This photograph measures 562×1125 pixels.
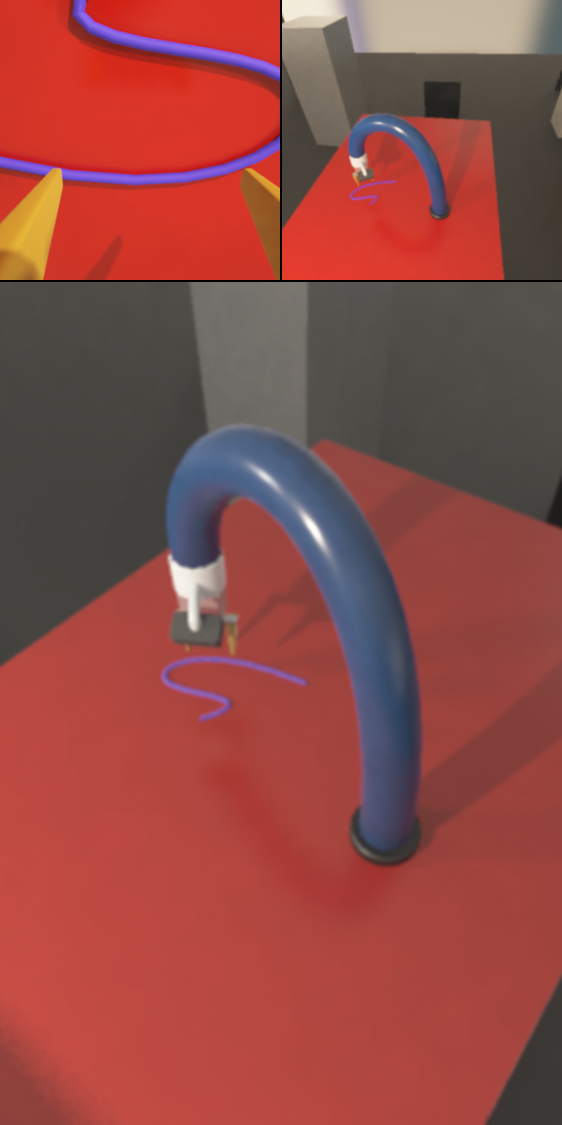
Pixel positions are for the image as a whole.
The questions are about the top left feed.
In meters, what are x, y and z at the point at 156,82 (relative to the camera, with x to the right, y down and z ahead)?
(0.008, -0.029, 0.164)

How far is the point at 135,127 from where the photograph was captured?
17.4 centimetres

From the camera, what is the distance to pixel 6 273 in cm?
6.0

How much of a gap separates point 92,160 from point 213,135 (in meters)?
0.07

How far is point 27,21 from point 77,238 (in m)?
0.13

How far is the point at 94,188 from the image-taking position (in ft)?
0.62

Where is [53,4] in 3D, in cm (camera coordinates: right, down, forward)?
(-3.9, -6.1, 14.7)

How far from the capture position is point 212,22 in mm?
153

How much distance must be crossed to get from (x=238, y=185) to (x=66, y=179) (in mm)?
99

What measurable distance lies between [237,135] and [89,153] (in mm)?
81

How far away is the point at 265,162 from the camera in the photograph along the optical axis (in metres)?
0.19

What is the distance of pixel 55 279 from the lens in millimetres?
219

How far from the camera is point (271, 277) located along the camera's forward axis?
0.738ft

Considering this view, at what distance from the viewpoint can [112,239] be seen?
8.10 inches

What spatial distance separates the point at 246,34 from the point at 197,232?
0.12m

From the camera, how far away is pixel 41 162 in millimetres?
181

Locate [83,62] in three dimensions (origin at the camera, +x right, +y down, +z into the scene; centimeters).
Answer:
(-2.8, -3.8, 15.8)
